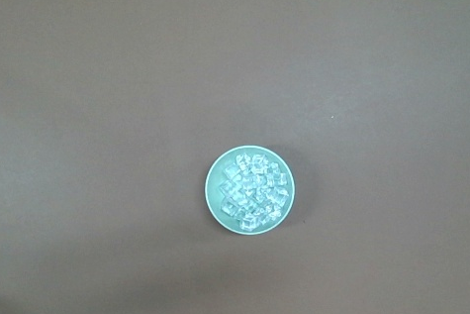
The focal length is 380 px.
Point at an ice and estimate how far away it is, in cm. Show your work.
Pixel: (254, 190)
Edge pixels: (253, 153), (256, 227)
Size in the image = √((256 - 253)² + (227 - 153)²) = 74 px
Physical size ≈ 11.3 cm
Distance = focal length · physical size / size in the image = 380 · 11.3 / 74 = 58.0 cm
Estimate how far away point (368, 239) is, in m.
0.64
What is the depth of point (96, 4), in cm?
58.5
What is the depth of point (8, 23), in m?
0.59
